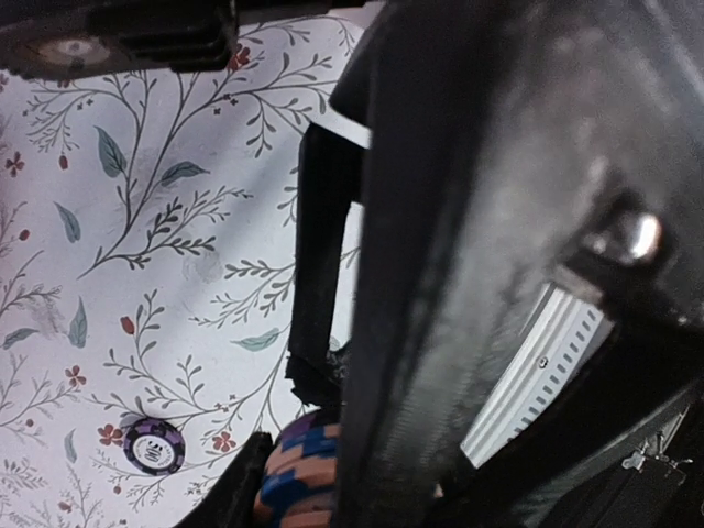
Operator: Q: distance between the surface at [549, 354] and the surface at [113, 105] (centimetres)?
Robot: ~35.6 centimetres
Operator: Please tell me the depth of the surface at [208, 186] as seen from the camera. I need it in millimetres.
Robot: ~189 millimetres
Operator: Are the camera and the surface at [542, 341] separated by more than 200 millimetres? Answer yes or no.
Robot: Yes
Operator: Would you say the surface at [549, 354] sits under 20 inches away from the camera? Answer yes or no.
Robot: Yes
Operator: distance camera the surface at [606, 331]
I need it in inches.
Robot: ~11.7 inches
